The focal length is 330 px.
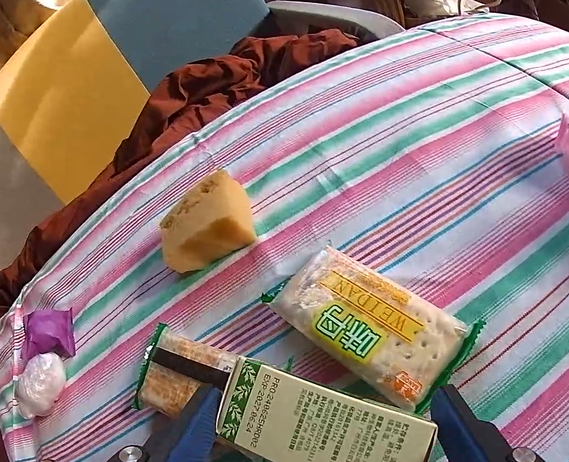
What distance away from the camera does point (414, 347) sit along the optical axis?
132 mm

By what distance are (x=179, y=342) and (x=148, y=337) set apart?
5.3 cm

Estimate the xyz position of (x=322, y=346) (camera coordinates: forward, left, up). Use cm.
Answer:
(15.5, -1.8, -5.7)

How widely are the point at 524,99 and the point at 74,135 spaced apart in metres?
0.933

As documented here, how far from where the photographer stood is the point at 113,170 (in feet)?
1.700

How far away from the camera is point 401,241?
0.191 m

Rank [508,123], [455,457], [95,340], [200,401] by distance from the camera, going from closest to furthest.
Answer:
[455,457] < [200,401] < [508,123] < [95,340]

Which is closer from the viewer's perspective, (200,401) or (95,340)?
(200,401)

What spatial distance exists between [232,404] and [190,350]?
0.083 metres

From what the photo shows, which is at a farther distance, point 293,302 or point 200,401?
point 293,302

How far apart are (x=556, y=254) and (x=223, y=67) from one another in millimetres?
538

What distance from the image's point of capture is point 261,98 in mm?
365

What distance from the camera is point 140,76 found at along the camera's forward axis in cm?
72.4

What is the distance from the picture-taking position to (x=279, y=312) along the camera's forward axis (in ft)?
0.574

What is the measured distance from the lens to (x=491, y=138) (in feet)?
0.703

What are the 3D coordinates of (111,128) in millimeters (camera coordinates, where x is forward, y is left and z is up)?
(765, 459, 291)

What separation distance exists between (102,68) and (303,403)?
89.2 cm

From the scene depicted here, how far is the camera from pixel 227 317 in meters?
0.207

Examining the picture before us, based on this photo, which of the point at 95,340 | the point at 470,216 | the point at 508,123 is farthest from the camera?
the point at 95,340

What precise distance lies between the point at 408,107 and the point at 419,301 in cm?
19.5

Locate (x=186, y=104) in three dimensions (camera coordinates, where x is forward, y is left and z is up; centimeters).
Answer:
(49.8, 16.2, 21.1)

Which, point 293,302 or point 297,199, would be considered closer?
point 293,302

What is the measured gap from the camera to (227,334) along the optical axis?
0.198m
